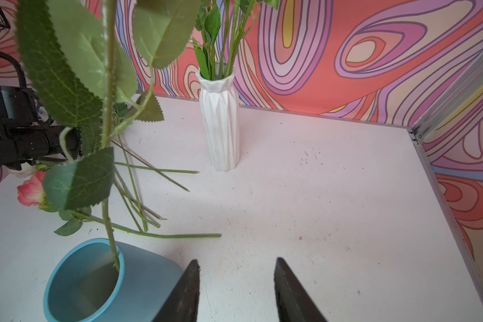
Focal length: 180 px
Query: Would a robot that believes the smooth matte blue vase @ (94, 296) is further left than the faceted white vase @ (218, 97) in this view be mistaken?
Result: no
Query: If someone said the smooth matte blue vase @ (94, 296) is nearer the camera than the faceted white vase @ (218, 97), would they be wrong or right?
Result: right
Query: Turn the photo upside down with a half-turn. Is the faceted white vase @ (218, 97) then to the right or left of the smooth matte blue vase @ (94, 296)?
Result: left
